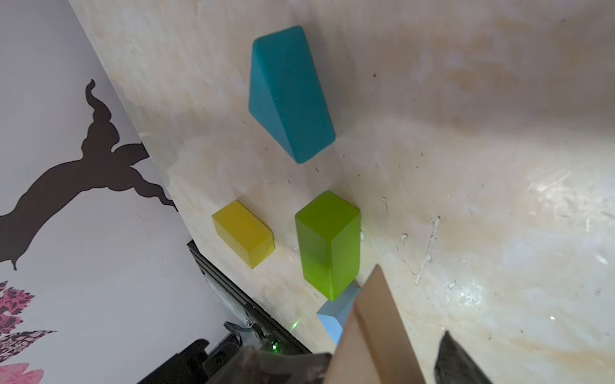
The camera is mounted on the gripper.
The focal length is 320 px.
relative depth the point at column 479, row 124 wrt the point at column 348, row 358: 28 mm
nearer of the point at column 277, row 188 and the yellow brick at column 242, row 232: the point at column 277, row 188
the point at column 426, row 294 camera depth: 187 mm
